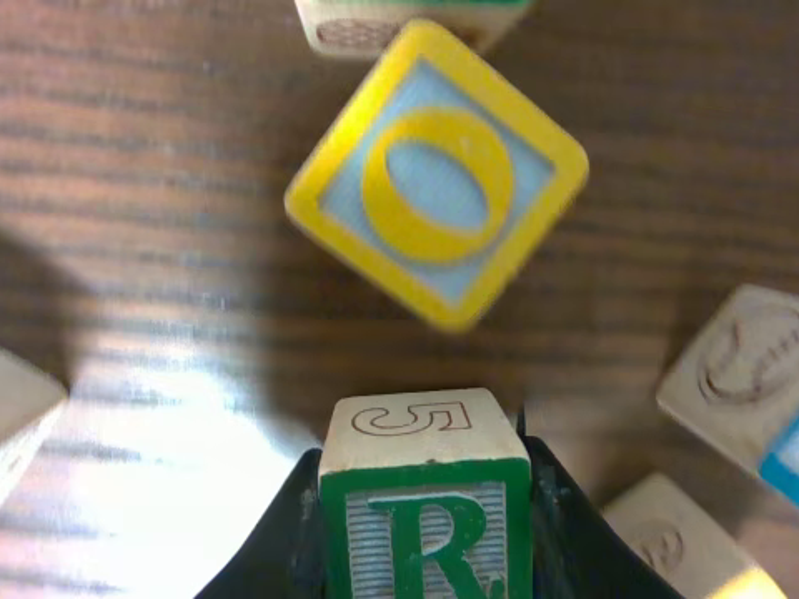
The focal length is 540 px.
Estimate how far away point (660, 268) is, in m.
0.107
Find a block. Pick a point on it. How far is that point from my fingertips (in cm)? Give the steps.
Where the fingertips would meet: pixel (409, 495), depth ≈ 9.5 cm
Block: pixel (425, 465), depth ≈ 7.4 cm
Ahead = object depth - fingertip depth = 7.4 - 9.5 = -2.1 cm
Right of the fingertips ≈ 0.2 cm
Down from the fingertips ≈ -1.2 cm
Total distance = √(ahead² + right² + down²) = √((-2.1)² + 0.2² + (-1.2)²) = 2.4 cm
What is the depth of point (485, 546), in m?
0.075
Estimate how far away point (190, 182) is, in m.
0.096
